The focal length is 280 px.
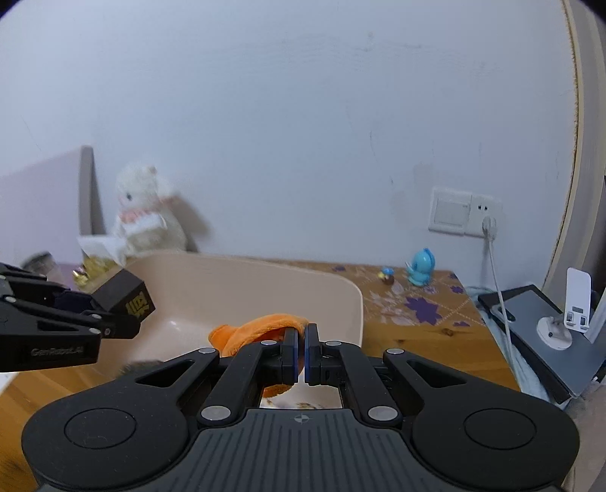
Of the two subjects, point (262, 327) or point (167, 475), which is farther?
point (262, 327)

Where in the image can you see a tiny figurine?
(386, 275)

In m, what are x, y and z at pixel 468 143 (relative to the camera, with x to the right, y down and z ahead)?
(0.312, -0.233, 0.437)

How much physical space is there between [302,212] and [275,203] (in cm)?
5.4

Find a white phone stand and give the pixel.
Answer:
(564, 318)

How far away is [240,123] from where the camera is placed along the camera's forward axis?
0.464m

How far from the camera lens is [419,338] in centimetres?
37.2

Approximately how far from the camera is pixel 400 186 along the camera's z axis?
1.623 ft

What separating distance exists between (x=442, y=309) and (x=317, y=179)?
31.9 cm

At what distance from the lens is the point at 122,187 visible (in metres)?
0.431

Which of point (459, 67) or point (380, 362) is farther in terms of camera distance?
point (459, 67)

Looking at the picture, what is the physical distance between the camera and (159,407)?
0.054m

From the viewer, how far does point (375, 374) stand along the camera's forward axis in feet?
0.246

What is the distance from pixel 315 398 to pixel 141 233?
1.286ft

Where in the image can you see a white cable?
(496, 280)

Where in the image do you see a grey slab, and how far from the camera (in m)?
(537,314), 0.444 m

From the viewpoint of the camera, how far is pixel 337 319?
0.989ft

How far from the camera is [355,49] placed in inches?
15.02

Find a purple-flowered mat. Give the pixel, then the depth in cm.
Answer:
(416, 307), 44.0 cm

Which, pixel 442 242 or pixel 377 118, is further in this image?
pixel 442 242

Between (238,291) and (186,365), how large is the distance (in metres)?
0.256

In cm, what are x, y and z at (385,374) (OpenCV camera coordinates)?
(2.6, 3.5, 8.3)
